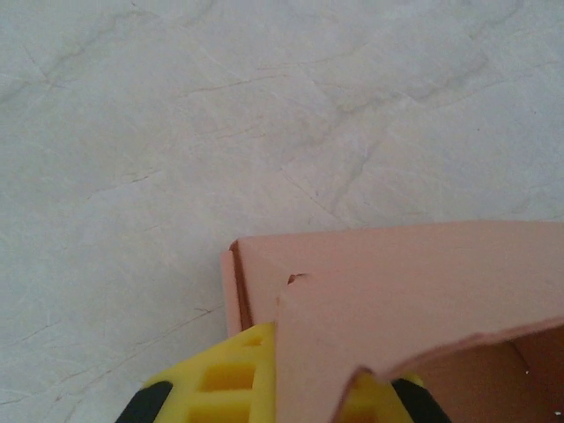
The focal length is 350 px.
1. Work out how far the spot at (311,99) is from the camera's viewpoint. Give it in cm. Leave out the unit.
22.8
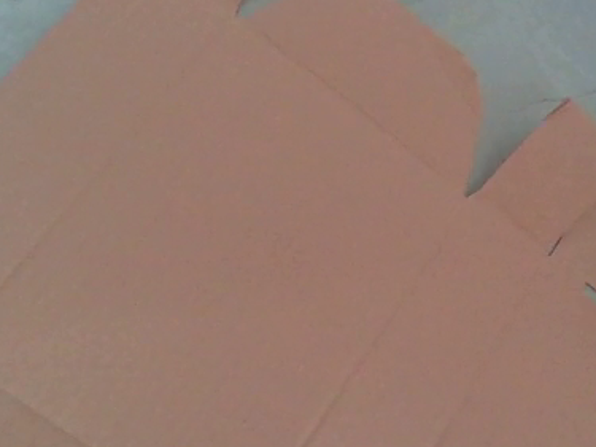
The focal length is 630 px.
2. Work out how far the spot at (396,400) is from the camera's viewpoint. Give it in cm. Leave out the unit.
20.7
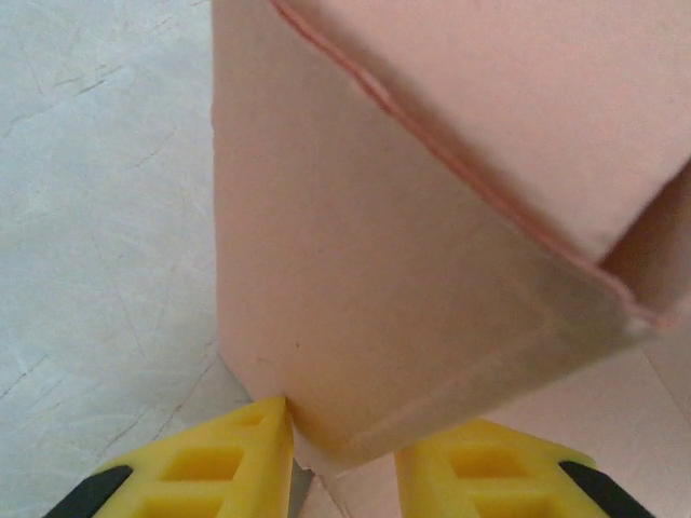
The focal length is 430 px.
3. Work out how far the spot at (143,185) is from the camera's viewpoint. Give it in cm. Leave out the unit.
12.2
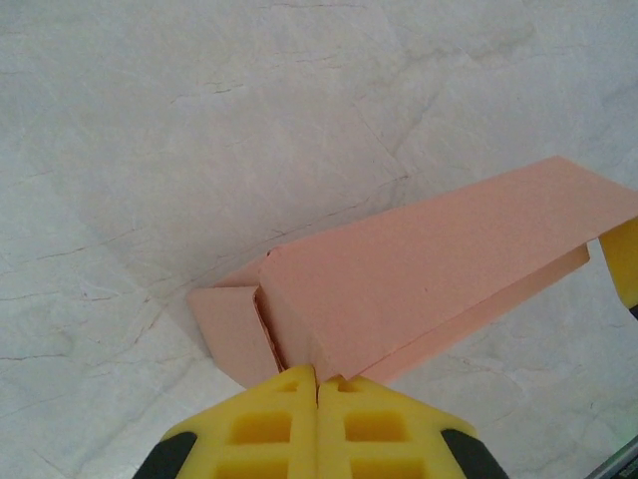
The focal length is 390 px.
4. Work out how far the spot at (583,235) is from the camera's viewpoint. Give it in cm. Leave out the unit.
12.3
